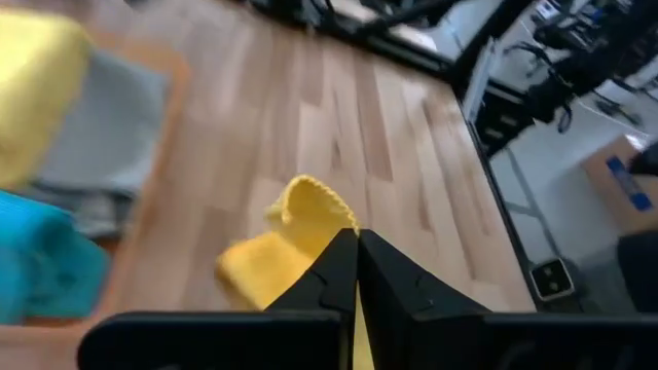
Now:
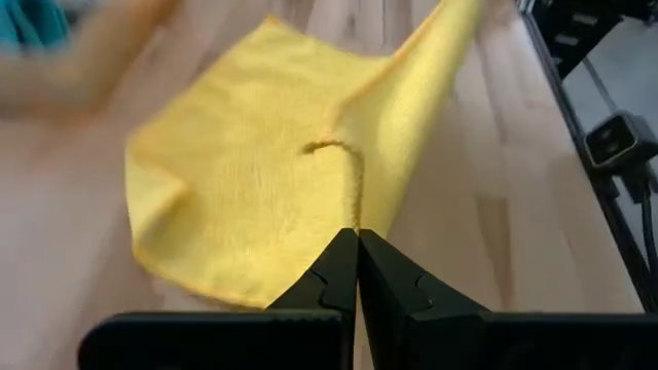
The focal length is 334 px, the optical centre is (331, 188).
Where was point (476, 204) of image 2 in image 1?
hidden
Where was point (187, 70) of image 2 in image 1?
[189, 231]
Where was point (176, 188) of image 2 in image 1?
out of view
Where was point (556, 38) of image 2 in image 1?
[486, 136]
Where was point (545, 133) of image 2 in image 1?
[501, 263]
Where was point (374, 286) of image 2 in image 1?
on the gripper
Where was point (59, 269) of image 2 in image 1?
out of view
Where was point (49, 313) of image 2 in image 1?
out of view
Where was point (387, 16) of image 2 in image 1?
[364, 137]
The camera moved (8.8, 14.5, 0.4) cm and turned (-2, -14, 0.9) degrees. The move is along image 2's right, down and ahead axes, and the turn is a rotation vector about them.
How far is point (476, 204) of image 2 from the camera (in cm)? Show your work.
Same point in image 1: hidden, so can't triangulate
Depth by eye ~ 29.6 cm
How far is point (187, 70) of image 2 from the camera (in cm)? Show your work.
Same point in image 1: (189, 231)
Lens distortion: small
Without the rotation = (189, 231) rotated by (2, 14, -0.9) degrees = (279, 218)
Parallax in y = 218 - 70 = 148 px
Pixels from centre = 218 - 188 = 30 px
Depth = (focal length * move down - pixels from centre * move ahead) / parallax = (334 * 14.5 - 30 * 0.4) / 148 = (4843 - 12) / 148 = 4831 / 148 = 32.6 cm
